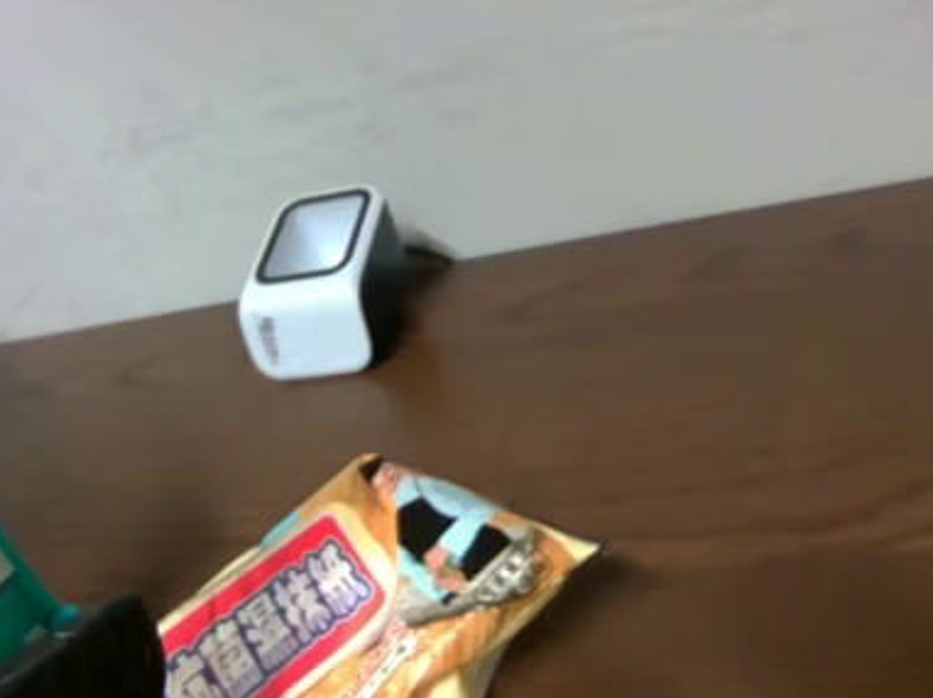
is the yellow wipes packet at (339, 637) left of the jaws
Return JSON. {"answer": true}
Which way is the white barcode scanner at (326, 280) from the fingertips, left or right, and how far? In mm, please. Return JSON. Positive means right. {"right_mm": -141}
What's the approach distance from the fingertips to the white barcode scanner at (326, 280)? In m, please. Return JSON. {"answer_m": 0.402}
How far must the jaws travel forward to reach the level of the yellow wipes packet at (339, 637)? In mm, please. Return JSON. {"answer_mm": 130}
